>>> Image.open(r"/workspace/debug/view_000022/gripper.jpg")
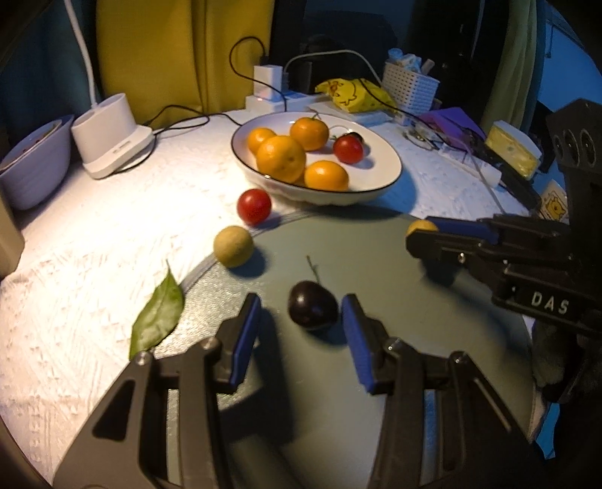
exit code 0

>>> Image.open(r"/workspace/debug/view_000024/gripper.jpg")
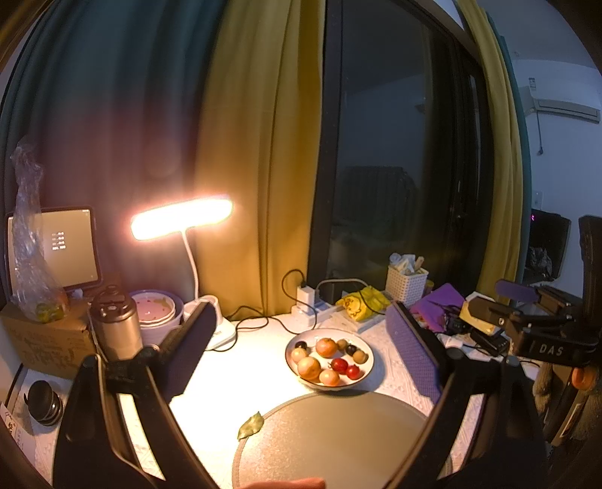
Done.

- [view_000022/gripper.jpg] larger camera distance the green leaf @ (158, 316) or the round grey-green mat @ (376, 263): round grey-green mat
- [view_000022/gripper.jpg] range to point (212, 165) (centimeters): 22.3
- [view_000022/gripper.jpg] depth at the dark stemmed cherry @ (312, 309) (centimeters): 10.8
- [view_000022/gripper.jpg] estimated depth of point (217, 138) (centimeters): 26.4
